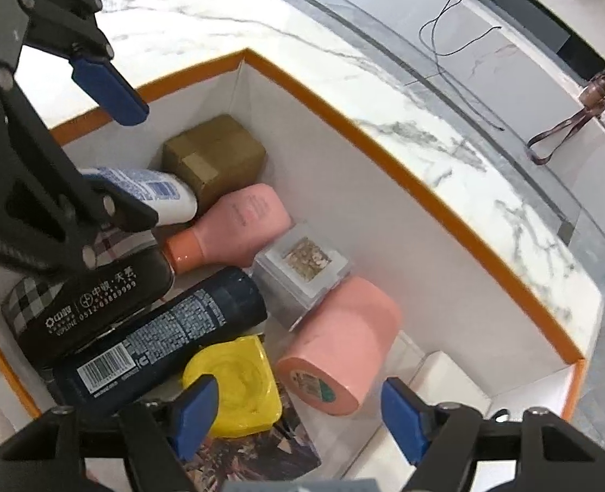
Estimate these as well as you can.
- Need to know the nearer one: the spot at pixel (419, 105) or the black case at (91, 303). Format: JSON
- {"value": "black case at (91, 303)"}
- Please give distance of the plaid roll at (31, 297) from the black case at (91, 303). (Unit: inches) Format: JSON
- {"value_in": 2}
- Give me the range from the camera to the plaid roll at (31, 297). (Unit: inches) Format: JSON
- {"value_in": 8}
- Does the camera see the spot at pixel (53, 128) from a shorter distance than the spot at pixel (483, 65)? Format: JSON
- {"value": true}
